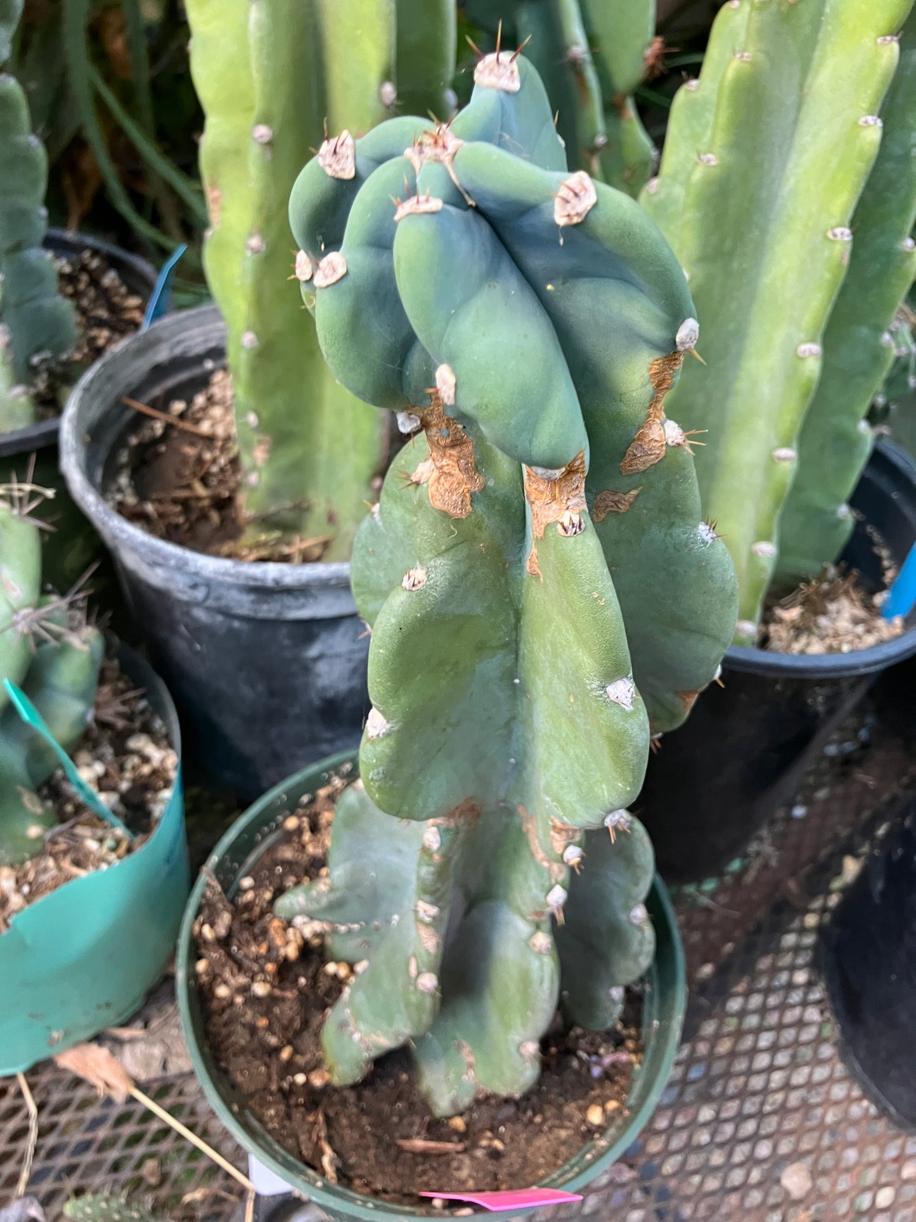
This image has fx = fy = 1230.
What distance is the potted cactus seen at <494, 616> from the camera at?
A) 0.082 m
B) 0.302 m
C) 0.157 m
B
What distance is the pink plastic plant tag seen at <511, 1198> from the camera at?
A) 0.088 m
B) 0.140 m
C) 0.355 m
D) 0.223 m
C
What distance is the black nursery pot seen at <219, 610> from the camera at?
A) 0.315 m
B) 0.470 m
B
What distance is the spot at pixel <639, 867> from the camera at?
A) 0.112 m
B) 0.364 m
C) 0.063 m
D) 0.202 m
B
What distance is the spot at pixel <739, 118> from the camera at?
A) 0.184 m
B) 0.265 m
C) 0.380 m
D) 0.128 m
C
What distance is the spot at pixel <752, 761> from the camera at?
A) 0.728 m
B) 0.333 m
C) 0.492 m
C
